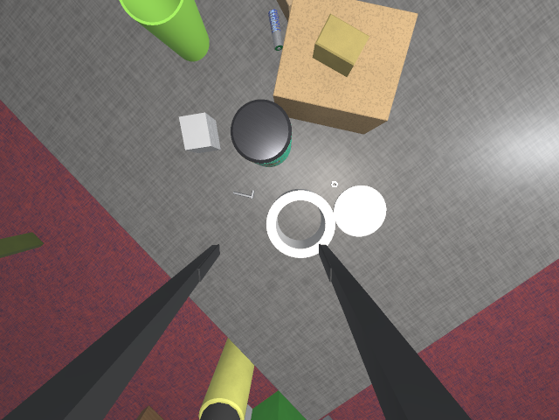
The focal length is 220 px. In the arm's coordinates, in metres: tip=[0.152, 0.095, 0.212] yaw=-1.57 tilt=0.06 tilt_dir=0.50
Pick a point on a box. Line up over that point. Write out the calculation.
Box: pixel (330, 88)
Going straight down, the gripper lands at: (280, 208)
Offset right in the image ≈ 0.063 m
Offset up in the image ≈ 0.153 m
Image right, in the arm's axes = (cos(yaw), sin(yaw)) = (cos(-1.57), sin(-1.57)) = (0.001, -1.000)
Image up, in the arm's axes = (-sin(yaw), cos(yaw)) = (1.000, 0.001)
Move = offset right × image right + offset up × image up = 0.063 × (0.001, -1.000) + 0.153 × (1.000, 0.001) = (0.153, -0.063) m
Goal = tip + move = (0.152, 0.095) + (0.153, -0.063) = (0.305, 0.032) m
Distance to move = √(0.153² + (-0.063)²) = 0.165 m
Already lined up (within 0.02 m)? 0.165 ≥ 0.02, so no
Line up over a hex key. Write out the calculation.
Hex key: pixel (245, 195)
Going straight down, the gripper lands at: (280, 208)
Offset right in the image ≈ -0.062 m
Offset up in the image ≈ 0.017 m
Image right, in the arm's axes = (cos(yaw), sin(yaw)) = (cos(-1.57), sin(-1.57)) = (0.001, -1.000)
Image up, in the arm's axes = (-sin(yaw), cos(yaw)) = (1.000, 0.001)
Move = offset right × image right + offset up × image up = -0.062 × (0.001, -1.000) + 0.017 × (1.000, 0.001) = (0.017, 0.062) m
Goal = tip + move = (0.152, 0.095) + (0.017, 0.062) = (0.169, 0.157) m
Distance to move = √(0.017² + 0.062²) = 0.064 m
Already lined up (within 0.02 m)? 0.064 ≥ 0.02, so no
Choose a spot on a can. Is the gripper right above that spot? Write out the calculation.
Can: pixel (262, 133)
Going straight down, the gripper lands at: (280, 208)
Offset right in the image ≈ -0.019 m
Offset up in the image ≈ 0.098 m
Image right, in the arm's axes = (cos(yaw), sin(yaw)) = (cos(-1.57), sin(-1.57)) = (0.001, -1.000)
Image up, in the arm's axes = (-sin(yaw), cos(yaw)) = (1.000, 0.001)
Move = offset right × image right + offset up × image up = -0.019 × (0.001, -1.000) + 0.098 × (1.000, 0.001) = (0.098, 0.019) m
Goal = tip + move = (0.152, 0.095) + (0.098, 0.019) = (0.250, 0.114) m
Distance to move = √(0.098² + 0.019²) = 0.100 m
Lined up (within 0.02 m)? 0.100 ≥ 0.02, so no
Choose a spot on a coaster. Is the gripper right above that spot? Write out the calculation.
Coaster: pixel (360, 211)
Going straight down, the gripper lands at: (280, 208)
Offset right in the image ≈ 0.133 m
Offset up in the image ≈ -0.011 m
Image right, in the arm's axes = (cos(yaw), sin(yaw)) = (cos(-1.57), sin(-1.57)) = (0.001, -1.000)
Image up, in the arm's axes = (-sin(yaw), cos(yaw)) = (1.000, 0.001)
Move = offset right × image right + offset up × image up = 0.133 × (0.001, -1.000) + (-0.011) × (1.000, 0.001) = (-0.011, -0.133) m
Goal = tip + move = (0.152, 0.095) + (-0.011, -0.133) = (0.141, -0.038) m
Distance to move = √((-0.011)² + (-0.133)²) = 0.133 m
Lined up (within 0.02 m)? 0.133 ≥ 0.02, so no
